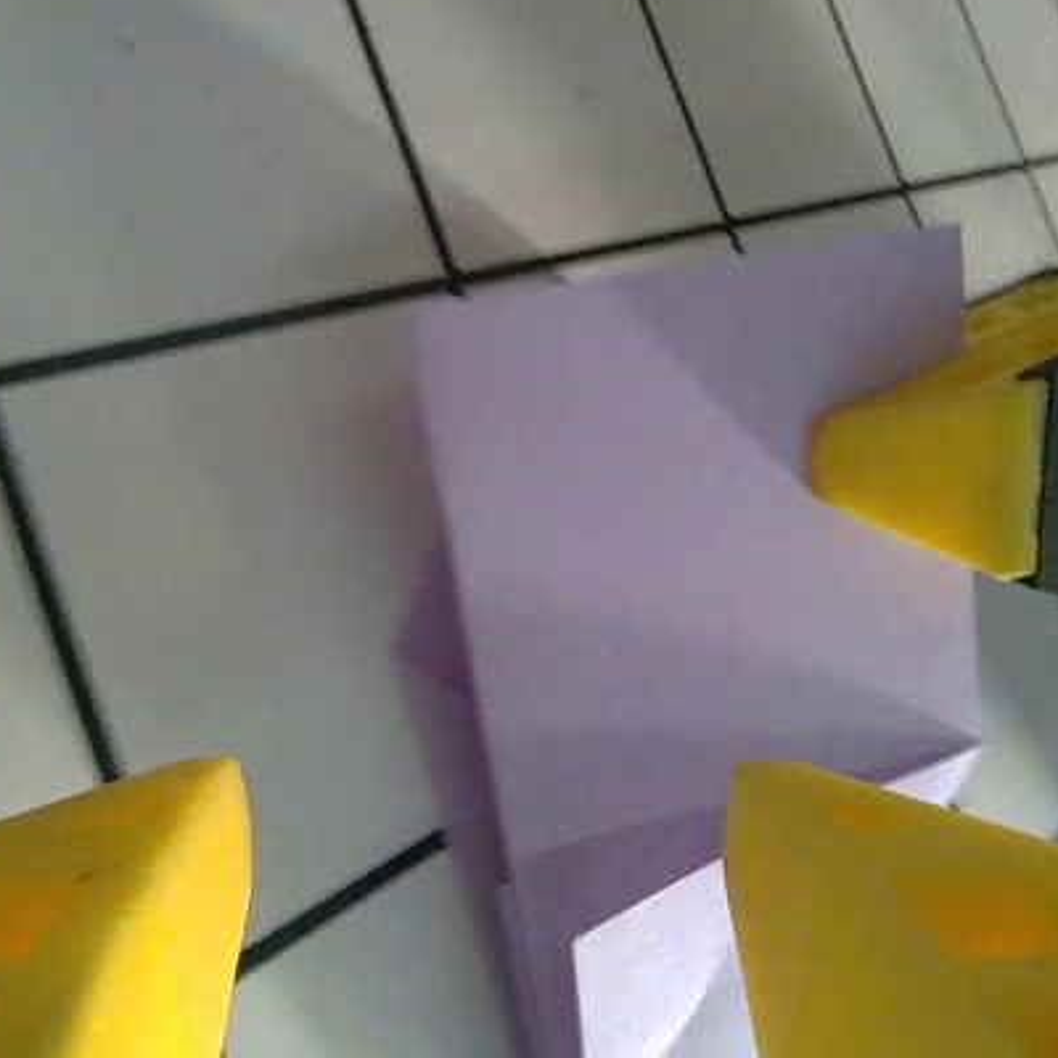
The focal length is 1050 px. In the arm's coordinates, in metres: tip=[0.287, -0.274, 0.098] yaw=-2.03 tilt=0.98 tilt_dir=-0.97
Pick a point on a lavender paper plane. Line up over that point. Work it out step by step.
Lavender paper plane: at (646, 614)
Going straight down, the gripper lands at: (143, 809)
Gap right in the picture ~ 0.072 m
Gap up in the picture ~ 0.032 m
Picture right, in the arm's axes = (cos(yaw), sin(yaw)) = (cos(-2.03), sin(-2.03)) = (-0.443, -0.896)
Picture up, in the arm's axes = (-sin(yaw), cos(yaw)) = (0.896, -0.443)
Move = gap right * picture right + gap up * picture up = 0.072 * (-0.443, -0.896) + 0.032 * (0.896, -0.443) = (-0.003, -0.079) m
New position = tip + move = (0.287, -0.274) + (-0.003, -0.079) = (0.284, -0.353) m
Distance to move = sqrt((-0.003)**2 + (-0.079)**2) = 0.079 m
Lined up before moving (within 0.02 m)? 0.079 >= 0.02, so no
